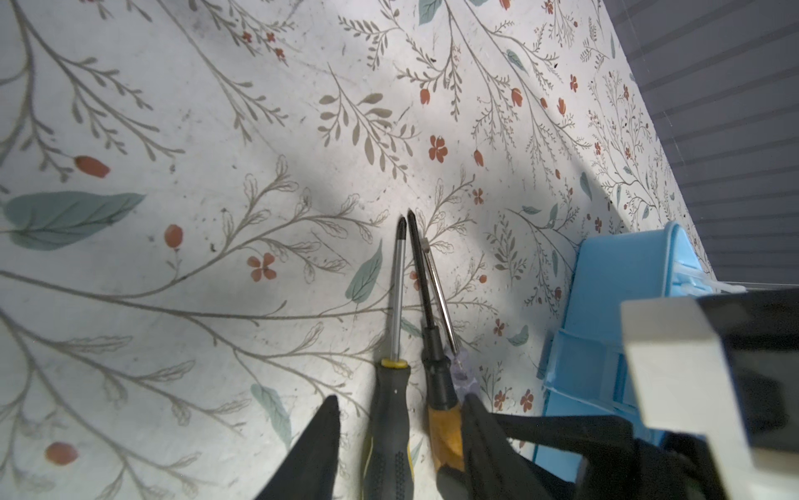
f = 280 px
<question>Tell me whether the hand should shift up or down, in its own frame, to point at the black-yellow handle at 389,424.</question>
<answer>down</answer>
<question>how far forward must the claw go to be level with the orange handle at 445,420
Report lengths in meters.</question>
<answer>0.04 meters</answer>
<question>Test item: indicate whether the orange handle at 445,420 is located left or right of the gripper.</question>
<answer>right</answer>
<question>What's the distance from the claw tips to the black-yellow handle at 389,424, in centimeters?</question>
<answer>5 centimeters</answer>
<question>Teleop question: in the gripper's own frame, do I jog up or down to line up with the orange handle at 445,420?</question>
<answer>down</answer>
